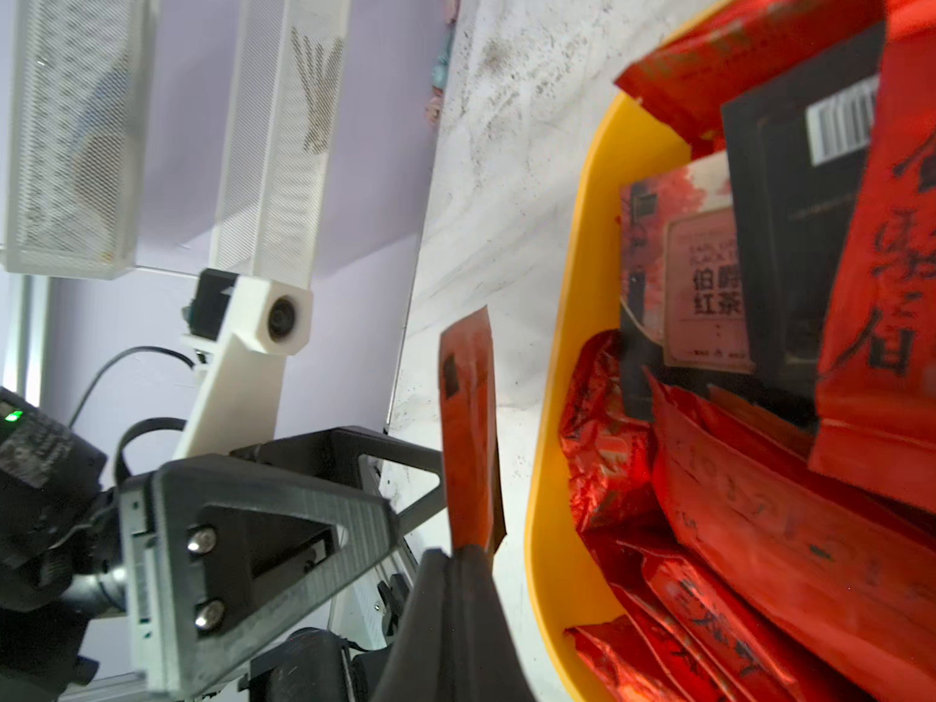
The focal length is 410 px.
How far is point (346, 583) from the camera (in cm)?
12.7
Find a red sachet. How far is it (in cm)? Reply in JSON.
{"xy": [924, 629], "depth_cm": 8.5}
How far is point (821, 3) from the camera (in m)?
0.111
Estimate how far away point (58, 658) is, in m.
0.193
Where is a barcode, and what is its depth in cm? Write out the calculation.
Pixel: (839, 120)
Edge pixels: (835, 94), (856, 149)
Apparent size = sqrt((856 - 835)^2 + (149 - 94)^2) = 59 px
Actual size ≈ 1.6 cm
Distance = focal length * actual size / apparent size = 410 * 1.6 / 59 = 11.1 cm
